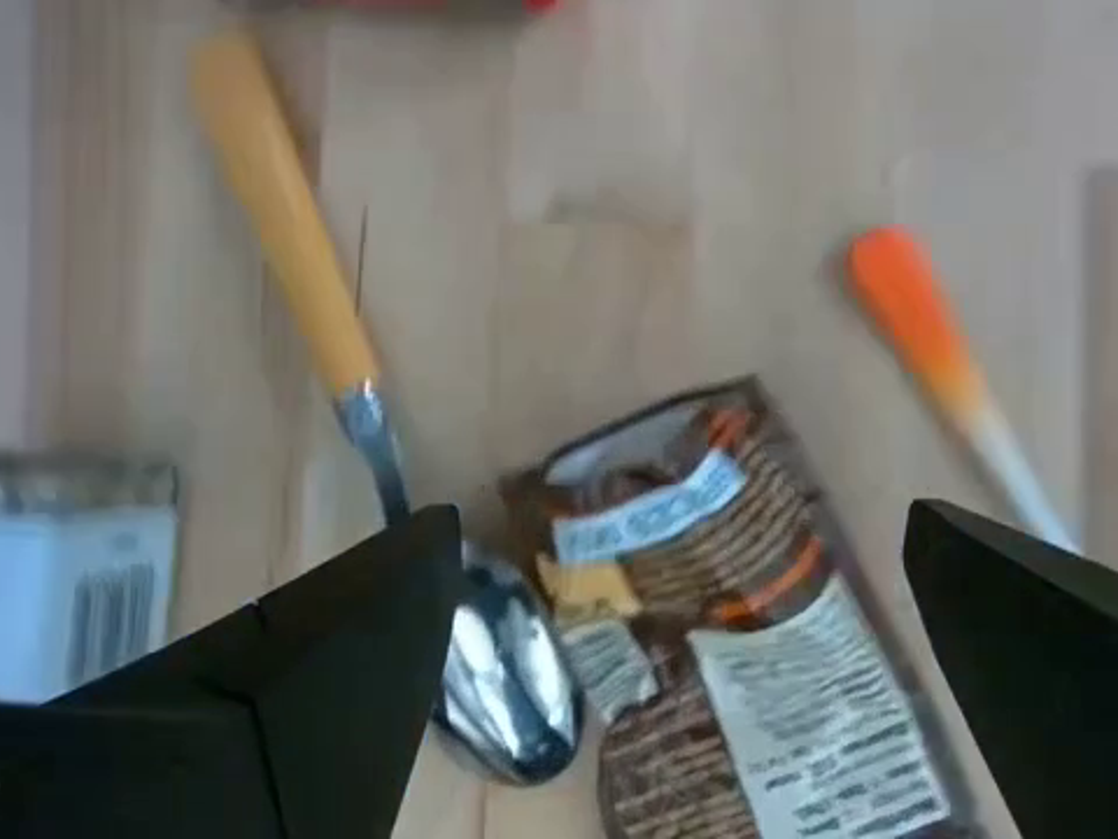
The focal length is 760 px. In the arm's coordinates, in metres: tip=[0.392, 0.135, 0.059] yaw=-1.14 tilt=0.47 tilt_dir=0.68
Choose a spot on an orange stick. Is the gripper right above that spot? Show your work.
Orange stick: pixel (925, 350)
Where the gripper would land: (708, 529)
Gap right in the picture ≈ 0.048 m
Gap up in the picture ≈ 0.037 m
Picture right, in the arm's axes = (cos(yaw), sin(yaw)) = (cos(-1.14), sin(-1.14)) = (0.418, -0.909)
Picture up, in the arm's axes = (-sin(yaw), cos(yaw)) = (0.909, 0.418)
Move = gap right · picture right + gap up · picture up = 0.048 · (0.418, -0.909) + 0.037 · (0.909, 0.418) = (0.054, -0.028) m
Goal = tip + move = (0.392, 0.135) + (0.054, -0.028) = (0.446, 0.107) m
Length of the move = √(0.054² + (-0.028)²) = 0.061 m
Lined up (within 0.02 m)? 0.061 ≥ 0.02, so no
